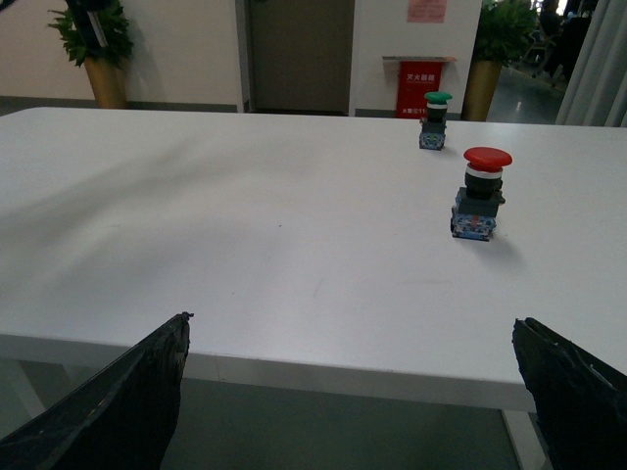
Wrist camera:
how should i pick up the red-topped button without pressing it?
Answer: grip it by the sides of its body and avoid pushing down on the cap.
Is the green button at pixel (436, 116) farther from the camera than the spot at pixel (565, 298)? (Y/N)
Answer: Y
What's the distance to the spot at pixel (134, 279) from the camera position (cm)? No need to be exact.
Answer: 30 cm
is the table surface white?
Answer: yes, it's white
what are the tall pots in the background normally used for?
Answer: holding plants
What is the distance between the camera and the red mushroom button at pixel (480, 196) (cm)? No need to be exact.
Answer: 32 cm
